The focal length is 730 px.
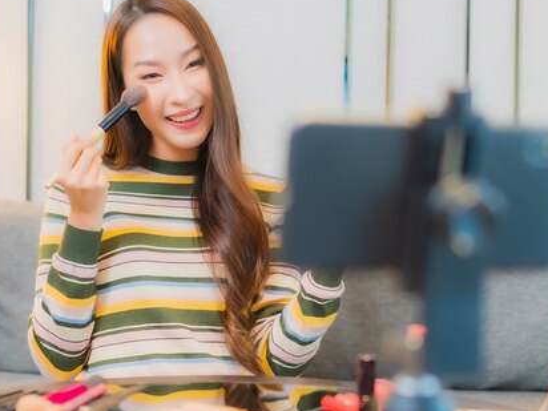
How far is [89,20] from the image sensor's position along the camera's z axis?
1735 millimetres

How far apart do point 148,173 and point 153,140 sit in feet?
0.20

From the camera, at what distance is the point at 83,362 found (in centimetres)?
101

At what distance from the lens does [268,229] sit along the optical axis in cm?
112

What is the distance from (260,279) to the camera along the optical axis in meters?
1.06

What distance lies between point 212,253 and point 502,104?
909 millimetres

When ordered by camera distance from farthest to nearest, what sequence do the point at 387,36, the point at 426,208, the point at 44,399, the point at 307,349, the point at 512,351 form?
the point at 387,36 → the point at 512,351 → the point at 307,349 → the point at 44,399 → the point at 426,208

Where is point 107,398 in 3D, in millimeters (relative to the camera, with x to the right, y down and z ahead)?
(-154, 178, 659)

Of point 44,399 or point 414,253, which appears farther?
point 44,399

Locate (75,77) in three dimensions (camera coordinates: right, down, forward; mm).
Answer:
(-482, -310, 1739)

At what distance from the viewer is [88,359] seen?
3.33 feet

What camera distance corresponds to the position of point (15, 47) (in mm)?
1755

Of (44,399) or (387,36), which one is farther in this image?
(387,36)

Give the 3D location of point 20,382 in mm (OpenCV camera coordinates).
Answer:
(-492, 344, 1381)

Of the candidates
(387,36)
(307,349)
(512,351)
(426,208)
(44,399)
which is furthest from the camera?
(387,36)

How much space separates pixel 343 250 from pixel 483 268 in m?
0.07

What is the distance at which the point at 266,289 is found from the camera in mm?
1093

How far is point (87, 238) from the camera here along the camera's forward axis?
0.92 meters

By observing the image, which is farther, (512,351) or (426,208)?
(512,351)

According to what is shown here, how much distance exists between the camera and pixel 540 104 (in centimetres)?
166

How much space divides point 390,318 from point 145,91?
2.36 feet

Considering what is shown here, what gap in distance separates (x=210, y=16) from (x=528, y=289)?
0.92 m

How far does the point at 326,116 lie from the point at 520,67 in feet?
4.64
